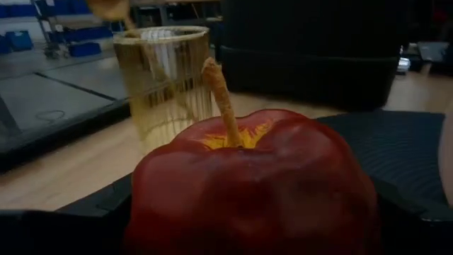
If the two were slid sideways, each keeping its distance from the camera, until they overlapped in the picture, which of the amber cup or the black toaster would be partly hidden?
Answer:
The black toaster
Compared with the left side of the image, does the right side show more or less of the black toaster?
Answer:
More
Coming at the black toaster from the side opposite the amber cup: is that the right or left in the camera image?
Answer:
Right
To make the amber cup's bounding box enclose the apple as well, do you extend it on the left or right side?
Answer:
Right
